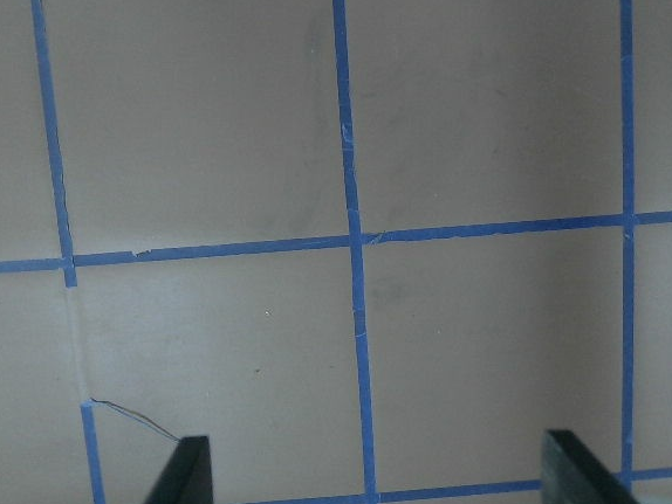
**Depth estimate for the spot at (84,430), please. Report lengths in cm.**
Somewhere near 48.3 cm.

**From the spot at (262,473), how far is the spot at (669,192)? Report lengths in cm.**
They're about 43.5 cm apart.

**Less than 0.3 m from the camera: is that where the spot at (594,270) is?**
no

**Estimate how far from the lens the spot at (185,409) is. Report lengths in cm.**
Approximately 48.4 cm.

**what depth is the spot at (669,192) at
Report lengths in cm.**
47.1 cm.

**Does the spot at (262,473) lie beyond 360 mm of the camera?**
yes

